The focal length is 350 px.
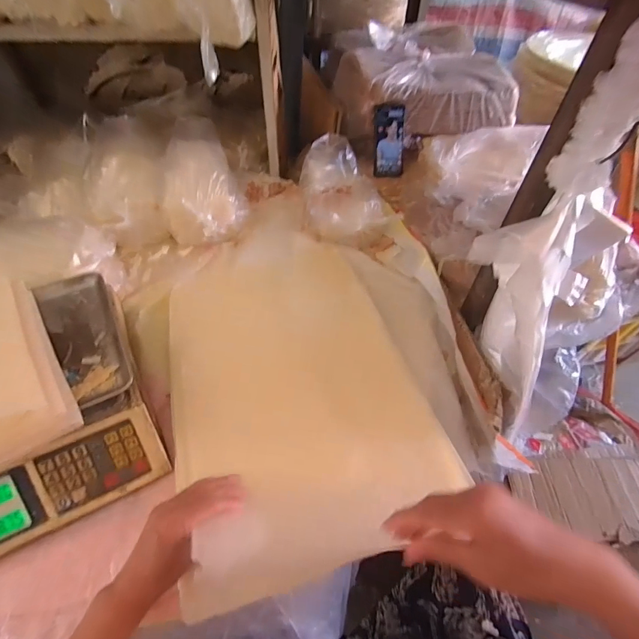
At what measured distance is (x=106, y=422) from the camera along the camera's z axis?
436mm

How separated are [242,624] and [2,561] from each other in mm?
285

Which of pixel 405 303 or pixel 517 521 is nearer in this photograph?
pixel 517 521

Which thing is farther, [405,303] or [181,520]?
[405,303]

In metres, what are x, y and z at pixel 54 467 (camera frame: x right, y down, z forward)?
(-0.316, 0.176, 0.414)

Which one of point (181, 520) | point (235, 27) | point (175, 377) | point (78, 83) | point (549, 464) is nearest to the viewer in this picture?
point (181, 520)

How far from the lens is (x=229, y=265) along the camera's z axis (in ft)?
2.29

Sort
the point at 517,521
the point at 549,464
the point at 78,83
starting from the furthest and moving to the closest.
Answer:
the point at 78,83
the point at 549,464
the point at 517,521

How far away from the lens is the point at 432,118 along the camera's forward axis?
88.6 cm

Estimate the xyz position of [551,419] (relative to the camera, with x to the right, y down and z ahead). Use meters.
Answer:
(0.549, 0.237, 0.821)

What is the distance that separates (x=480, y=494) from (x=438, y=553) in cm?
5.4

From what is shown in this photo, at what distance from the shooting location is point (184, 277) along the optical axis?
0.68m

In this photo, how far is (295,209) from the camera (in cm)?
80.4

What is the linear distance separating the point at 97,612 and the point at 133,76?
1.95 metres

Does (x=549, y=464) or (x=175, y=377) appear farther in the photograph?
(x=549, y=464)

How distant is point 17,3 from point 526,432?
1.40 meters

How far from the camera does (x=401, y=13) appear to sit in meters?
1.42

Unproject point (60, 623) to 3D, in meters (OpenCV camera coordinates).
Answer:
(-0.272, 0.318, 0.364)

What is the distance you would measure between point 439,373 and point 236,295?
1.245ft

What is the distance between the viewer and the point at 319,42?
130.6cm

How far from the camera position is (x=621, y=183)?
2.240 feet

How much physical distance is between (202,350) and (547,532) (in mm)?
486

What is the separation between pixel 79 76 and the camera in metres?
1.11
